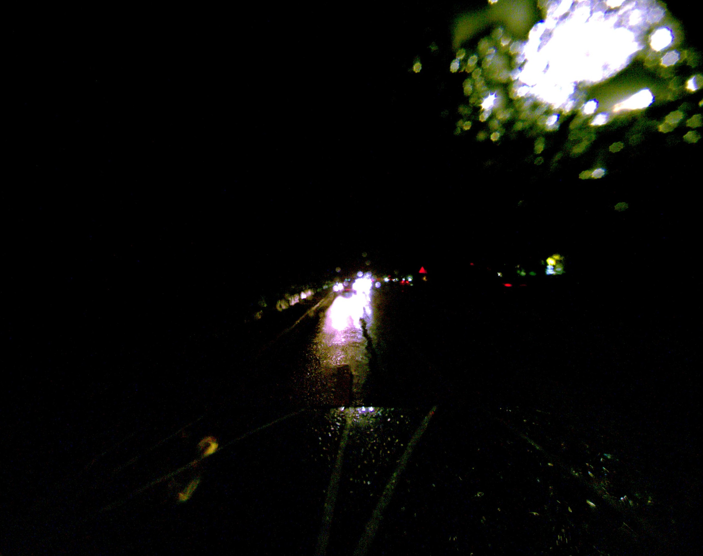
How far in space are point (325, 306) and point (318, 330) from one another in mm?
6754

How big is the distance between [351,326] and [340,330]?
63 centimetres

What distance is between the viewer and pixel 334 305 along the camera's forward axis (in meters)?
15.2

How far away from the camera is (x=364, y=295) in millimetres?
22800

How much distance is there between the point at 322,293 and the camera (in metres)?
23.0

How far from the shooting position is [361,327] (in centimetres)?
836

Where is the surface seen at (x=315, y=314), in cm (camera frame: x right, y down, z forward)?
(-178, 158, 1170)

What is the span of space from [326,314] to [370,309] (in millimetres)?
2660

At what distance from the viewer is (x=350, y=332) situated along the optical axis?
771 centimetres

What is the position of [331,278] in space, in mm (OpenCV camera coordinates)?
(-3514, -437, 40427)

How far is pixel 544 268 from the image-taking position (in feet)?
208

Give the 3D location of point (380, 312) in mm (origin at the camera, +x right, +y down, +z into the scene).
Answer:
(1322, 1479, 11597)

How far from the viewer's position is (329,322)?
9523 mm

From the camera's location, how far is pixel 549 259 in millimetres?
68735

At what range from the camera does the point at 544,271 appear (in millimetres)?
63081
